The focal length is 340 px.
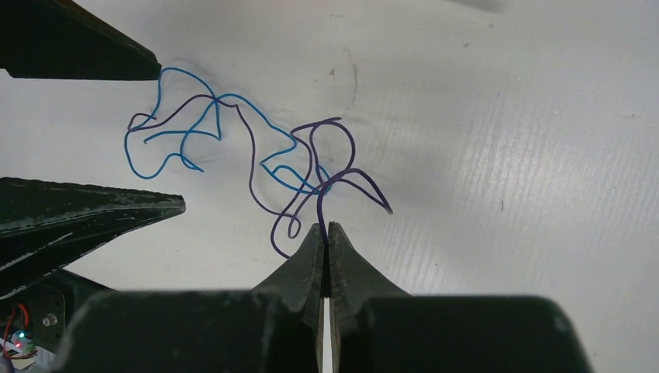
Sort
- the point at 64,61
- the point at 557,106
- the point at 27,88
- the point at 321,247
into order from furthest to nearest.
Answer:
1. the point at 27,88
2. the point at 557,106
3. the point at 64,61
4. the point at 321,247

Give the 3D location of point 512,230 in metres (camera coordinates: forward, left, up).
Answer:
(0.212, -0.120, -0.030)

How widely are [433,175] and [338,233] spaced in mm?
118

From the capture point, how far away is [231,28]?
25.2 cm

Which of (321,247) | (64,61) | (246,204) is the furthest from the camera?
(246,204)

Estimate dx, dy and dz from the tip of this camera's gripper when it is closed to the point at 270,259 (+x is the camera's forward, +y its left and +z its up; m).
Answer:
(0.121, 0.043, -0.043)

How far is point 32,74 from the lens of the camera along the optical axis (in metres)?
0.164

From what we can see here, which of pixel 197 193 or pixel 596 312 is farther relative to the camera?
pixel 197 193

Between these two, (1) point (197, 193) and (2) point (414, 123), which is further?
(1) point (197, 193)

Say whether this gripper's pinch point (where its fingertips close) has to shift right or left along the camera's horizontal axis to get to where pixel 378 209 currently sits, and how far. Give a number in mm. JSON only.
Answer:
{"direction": "right", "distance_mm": 39}

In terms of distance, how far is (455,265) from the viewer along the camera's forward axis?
226 mm

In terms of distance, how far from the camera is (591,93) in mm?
188

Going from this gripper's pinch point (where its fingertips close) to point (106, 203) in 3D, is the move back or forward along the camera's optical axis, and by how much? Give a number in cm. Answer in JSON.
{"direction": "back", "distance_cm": 2.6}

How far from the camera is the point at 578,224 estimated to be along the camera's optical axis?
0.199m

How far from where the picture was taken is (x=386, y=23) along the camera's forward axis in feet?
0.714

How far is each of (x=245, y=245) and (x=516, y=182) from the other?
204mm

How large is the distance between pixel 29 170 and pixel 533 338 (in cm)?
45.2

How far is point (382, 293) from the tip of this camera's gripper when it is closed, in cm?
7.5

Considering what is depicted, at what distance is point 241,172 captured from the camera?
0.267 meters

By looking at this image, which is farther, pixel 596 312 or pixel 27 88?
pixel 27 88

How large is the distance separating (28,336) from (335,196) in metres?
0.396

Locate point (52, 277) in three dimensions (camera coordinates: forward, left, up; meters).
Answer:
(0.360, 0.294, -0.101)

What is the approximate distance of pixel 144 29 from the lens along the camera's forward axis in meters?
0.276

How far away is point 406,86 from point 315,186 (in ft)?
0.308

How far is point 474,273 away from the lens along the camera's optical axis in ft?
0.731

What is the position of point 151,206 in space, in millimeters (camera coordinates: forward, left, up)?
(142, 74, -9)

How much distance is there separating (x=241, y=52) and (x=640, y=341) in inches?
12.81
